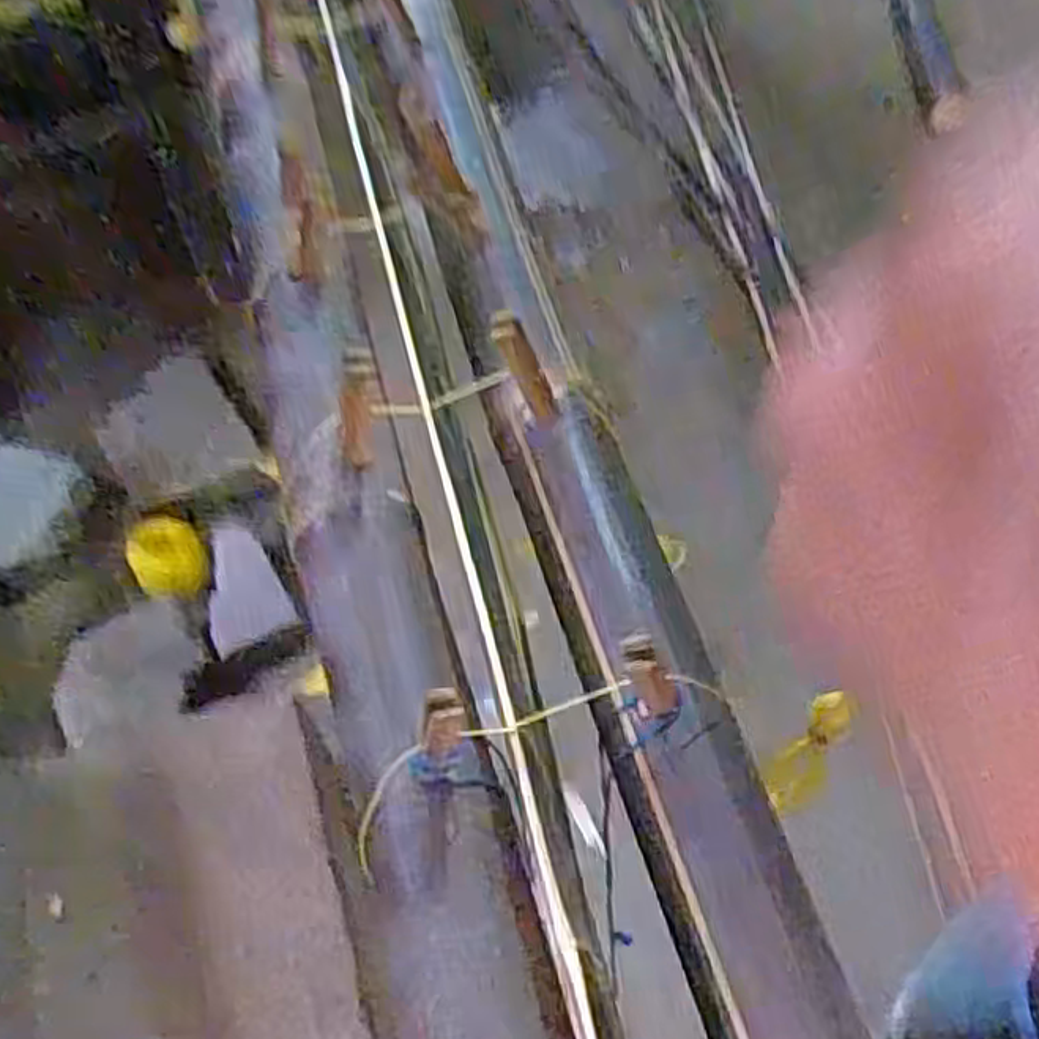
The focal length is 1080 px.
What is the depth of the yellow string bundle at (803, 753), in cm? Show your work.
Edges: (852, 699), (773, 807)
Real size ≈ 6.7 cm
Size in the image = √((852 − 773)² + (807 − 699)²) = 134 px
Distance from the camera = focal length × real size ÷ size in the image = 1080 × 6.7 ÷ 134 = 54.0 cm
